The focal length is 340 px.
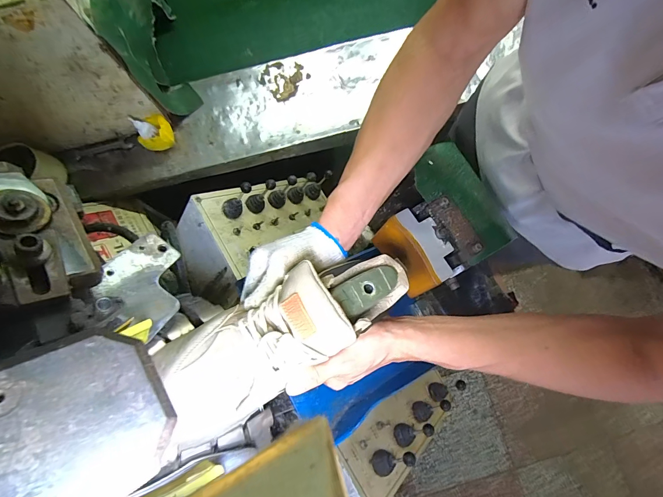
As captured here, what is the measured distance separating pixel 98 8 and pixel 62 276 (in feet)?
1.893

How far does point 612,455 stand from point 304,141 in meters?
1.606

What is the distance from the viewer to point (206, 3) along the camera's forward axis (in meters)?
0.931

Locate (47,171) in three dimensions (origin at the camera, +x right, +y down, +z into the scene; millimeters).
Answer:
(-636, -172, 770)

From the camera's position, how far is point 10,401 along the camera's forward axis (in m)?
0.087

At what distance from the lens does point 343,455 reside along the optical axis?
59.2 cm

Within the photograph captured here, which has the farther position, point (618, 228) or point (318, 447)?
point (618, 228)

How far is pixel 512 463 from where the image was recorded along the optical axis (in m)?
1.320

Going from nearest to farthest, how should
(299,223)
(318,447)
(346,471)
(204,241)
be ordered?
(318,447)
(346,471)
(204,241)
(299,223)

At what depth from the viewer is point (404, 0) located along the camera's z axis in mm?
914

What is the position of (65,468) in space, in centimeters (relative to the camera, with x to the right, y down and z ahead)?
(-6.7, 5.6, 8.7)

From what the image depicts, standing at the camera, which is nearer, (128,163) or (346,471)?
(346,471)

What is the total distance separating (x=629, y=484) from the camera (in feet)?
4.211

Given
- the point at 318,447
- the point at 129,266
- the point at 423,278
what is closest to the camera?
the point at 318,447

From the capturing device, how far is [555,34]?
259 millimetres

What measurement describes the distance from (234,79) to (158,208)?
432 millimetres

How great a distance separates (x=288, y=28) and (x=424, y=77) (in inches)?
29.75

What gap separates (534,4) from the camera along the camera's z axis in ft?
0.872

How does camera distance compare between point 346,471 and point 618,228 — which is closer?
point 618,228

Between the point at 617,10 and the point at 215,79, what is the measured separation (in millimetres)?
812

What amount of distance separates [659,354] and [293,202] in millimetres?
675

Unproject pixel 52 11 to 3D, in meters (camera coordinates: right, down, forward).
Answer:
(-0.412, -0.350, 0.507)

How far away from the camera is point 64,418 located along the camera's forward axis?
91mm
